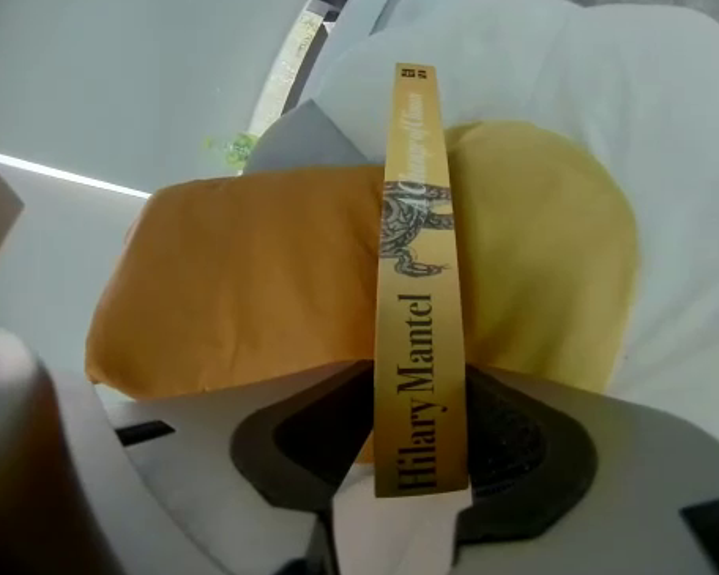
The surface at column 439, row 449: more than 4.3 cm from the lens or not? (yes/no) Yes.
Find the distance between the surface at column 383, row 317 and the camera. 9.7 cm.
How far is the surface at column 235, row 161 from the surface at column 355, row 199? 43.5 cm.
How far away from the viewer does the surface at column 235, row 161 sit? 51.0 cm.
